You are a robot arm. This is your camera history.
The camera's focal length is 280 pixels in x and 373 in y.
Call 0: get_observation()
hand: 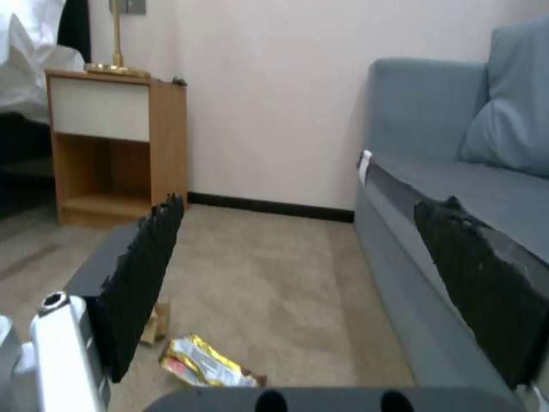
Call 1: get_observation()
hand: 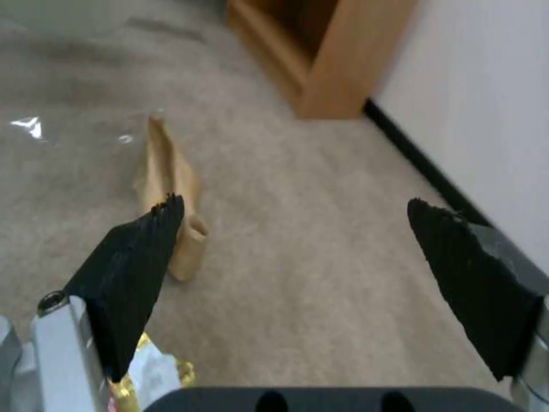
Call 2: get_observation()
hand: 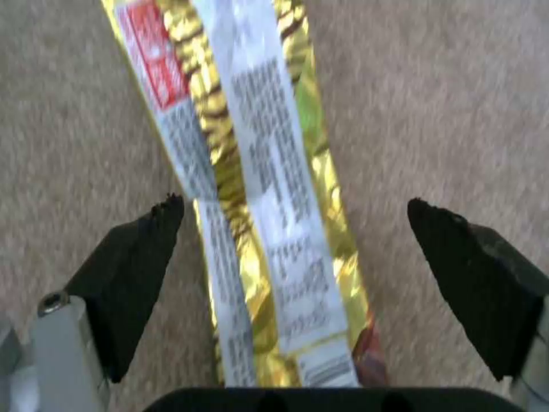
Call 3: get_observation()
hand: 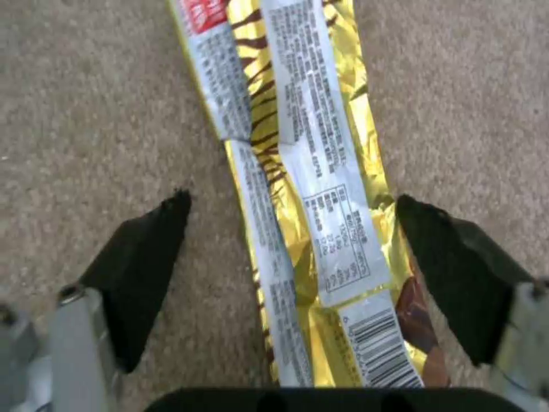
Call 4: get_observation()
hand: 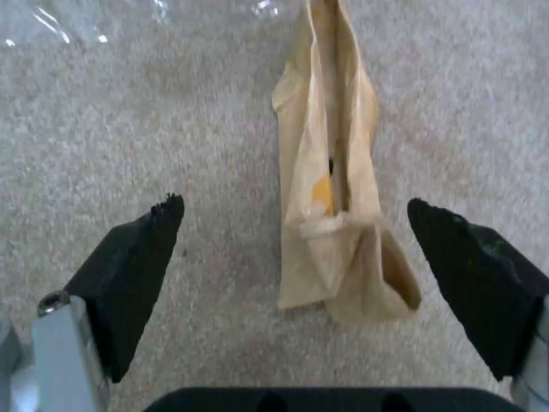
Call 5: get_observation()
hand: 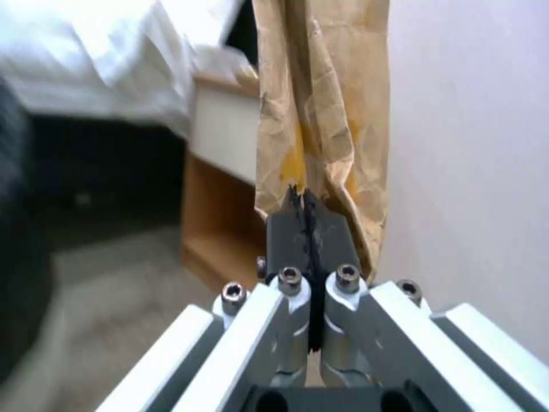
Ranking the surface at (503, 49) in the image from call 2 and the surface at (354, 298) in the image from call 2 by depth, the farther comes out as the surface at (503, 49) in the image from call 2.
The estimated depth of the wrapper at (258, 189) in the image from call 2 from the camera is 13.8 centimetres.
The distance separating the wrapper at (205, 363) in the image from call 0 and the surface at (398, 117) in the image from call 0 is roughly 101.5 centimetres.
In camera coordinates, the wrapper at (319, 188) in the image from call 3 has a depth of 13.1 centimetres.
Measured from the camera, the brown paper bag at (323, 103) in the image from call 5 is 14.7 centimetres away.
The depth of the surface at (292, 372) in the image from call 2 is 13.1 centimetres.
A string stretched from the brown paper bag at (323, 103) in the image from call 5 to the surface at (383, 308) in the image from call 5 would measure 9.4 centimetres.
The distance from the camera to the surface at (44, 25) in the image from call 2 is 15.0 centimetres.
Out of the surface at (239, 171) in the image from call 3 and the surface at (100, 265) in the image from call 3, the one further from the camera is the surface at (239, 171) in the image from call 3.
